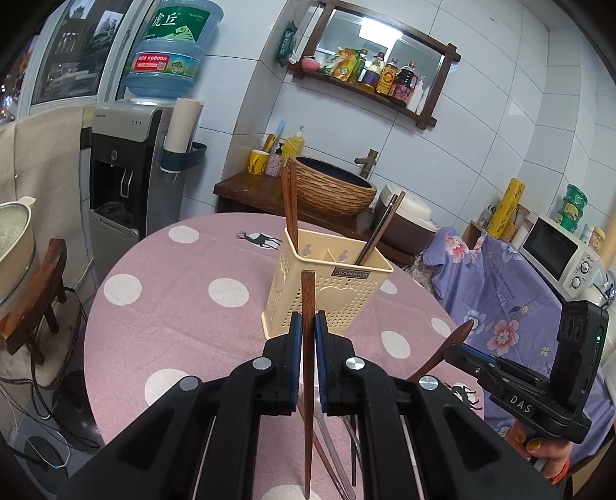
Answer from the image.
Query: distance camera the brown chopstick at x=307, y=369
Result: Somewhere near 4.7 inches.
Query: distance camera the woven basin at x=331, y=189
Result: Somewhere near 30.4 inches.
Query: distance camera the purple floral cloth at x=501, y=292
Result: Somewhere near 30.8 inches.
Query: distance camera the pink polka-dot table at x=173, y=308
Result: Somewhere near 11.9 inches.
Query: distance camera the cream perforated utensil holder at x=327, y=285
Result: Somewhere near 11.0 inches.
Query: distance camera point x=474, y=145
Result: Somewhere near 37.7 inches.
